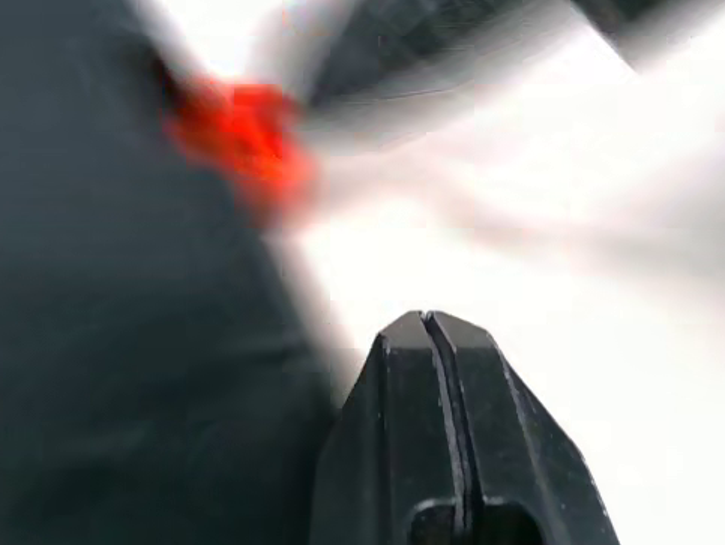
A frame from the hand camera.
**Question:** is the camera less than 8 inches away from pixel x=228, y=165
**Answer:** Yes.

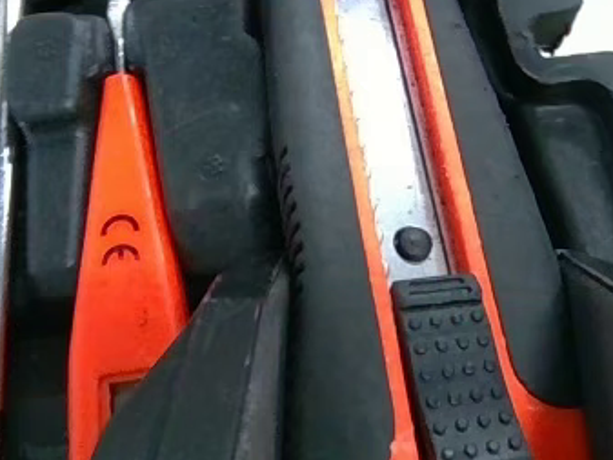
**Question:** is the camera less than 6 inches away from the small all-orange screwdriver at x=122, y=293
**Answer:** Yes.

